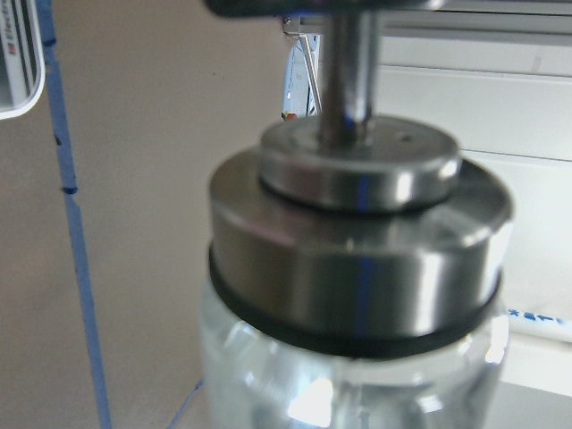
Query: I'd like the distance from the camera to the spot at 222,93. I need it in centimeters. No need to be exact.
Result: 40
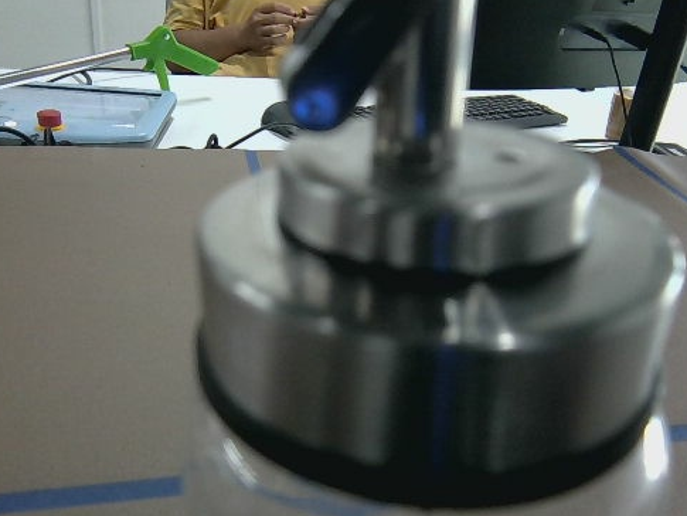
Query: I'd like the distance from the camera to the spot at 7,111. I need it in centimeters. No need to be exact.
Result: 86
